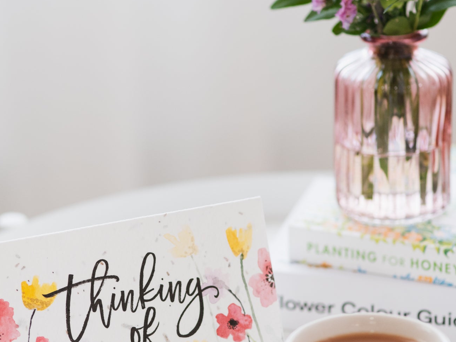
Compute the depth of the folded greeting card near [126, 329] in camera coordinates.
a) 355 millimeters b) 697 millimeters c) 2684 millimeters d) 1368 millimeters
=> b
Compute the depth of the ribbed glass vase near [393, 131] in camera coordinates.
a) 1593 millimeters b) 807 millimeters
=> b
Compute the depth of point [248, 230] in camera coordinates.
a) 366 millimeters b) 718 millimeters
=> b
